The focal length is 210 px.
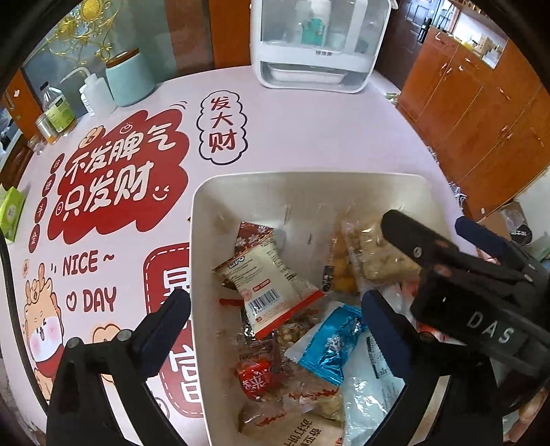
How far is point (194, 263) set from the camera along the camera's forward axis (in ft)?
0.47

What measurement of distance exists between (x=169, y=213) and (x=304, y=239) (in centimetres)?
17.0

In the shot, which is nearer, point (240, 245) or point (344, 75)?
point (240, 245)

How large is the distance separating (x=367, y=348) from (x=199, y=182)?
271 mm

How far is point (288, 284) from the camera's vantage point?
6.82 inches

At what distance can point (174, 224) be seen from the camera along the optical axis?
9.43 inches

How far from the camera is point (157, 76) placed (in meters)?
0.40

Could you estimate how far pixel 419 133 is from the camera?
1383 mm

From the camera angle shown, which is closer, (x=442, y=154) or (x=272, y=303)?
(x=272, y=303)

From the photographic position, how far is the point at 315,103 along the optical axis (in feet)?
1.14

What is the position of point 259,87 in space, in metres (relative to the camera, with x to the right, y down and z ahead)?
(-0.030, -0.300, 0.364)

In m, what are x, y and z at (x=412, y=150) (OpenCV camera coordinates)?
(0.268, -0.159, 0.319)

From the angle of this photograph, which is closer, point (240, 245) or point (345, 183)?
point (345, 183)

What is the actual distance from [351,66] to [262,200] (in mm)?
346

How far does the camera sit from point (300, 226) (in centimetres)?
23.9

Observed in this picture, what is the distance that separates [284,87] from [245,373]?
1.532 feet

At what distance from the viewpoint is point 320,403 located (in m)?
0.13

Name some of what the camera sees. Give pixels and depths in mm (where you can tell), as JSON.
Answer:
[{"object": "squeeze bottle", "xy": [96, 94]}, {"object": "barcode", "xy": [264, 301], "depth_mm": 169}, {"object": "blue foil packet", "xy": [330, 343], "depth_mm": 133}, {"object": "white bin", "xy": [261, 184], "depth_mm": 180}, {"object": "teal canister", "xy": [129, 77]}, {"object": "pink table cover", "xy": [309, 137], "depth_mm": 306}]
